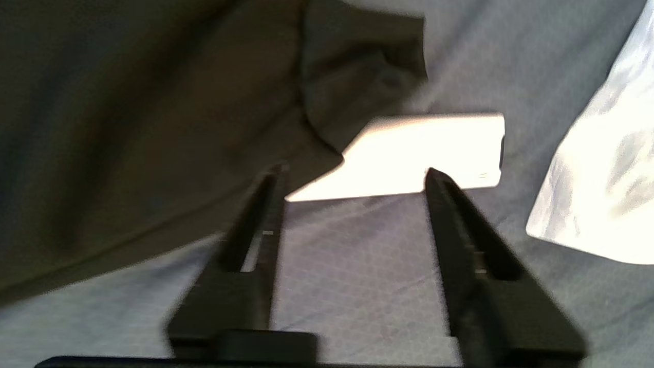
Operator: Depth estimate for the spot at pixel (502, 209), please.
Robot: Roughly 25.2cm.
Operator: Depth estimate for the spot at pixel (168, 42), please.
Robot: Roughly 18.4cm.
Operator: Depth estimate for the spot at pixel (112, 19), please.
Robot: Roughly 18.0cm.
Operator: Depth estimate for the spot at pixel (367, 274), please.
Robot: Roughly 22.9cm.
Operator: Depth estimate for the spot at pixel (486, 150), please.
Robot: Roughly 23.8cm.
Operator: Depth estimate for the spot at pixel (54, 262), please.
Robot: Roughly 18.3cm.
